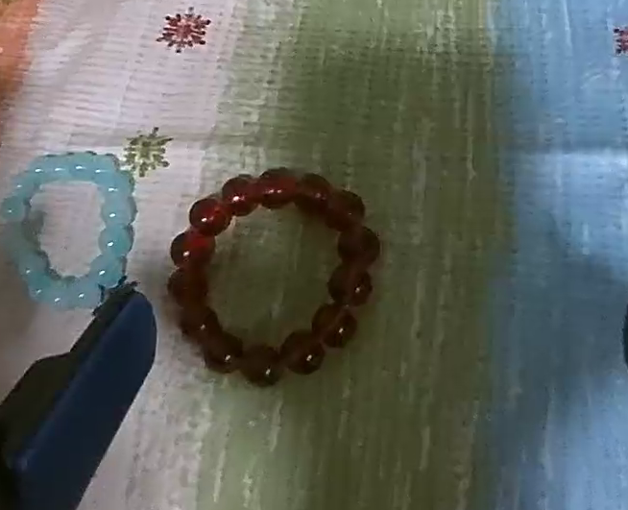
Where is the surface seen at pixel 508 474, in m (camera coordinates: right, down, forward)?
(0.054, 0.067, 0.158)

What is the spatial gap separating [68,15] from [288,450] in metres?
0.226

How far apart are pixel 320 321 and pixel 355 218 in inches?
1.38

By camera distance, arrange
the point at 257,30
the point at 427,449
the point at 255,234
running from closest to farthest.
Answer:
the point at 427,449 → the point at 255,234 → the point at 257,30

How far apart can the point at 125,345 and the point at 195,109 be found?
141 millimetres

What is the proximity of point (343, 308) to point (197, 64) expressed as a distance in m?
0.122

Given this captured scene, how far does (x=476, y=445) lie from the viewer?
16.4cm

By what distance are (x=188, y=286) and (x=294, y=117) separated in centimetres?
7.3

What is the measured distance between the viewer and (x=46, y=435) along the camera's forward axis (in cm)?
7.7

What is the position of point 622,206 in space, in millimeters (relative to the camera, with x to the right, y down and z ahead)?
(101, -13, 174)

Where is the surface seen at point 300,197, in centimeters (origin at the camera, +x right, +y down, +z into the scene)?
(-0.5, -1.9, 19.7)

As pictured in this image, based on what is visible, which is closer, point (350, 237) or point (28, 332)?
point (350, 237)

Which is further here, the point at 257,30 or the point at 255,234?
the point at 257,30

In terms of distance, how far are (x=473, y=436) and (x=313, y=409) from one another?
0.048 meters

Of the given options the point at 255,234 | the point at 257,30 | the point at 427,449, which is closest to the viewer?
the point at 427,449

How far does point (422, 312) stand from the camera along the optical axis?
0.181 m

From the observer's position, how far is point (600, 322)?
16.6cm

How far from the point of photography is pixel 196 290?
0.636 feet

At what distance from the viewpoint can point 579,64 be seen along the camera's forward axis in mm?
195

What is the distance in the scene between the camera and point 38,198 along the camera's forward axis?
0.227 metres

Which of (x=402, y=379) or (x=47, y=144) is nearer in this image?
(x=402, y=379)

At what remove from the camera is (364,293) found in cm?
18.0

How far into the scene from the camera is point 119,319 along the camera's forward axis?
105 millimetres
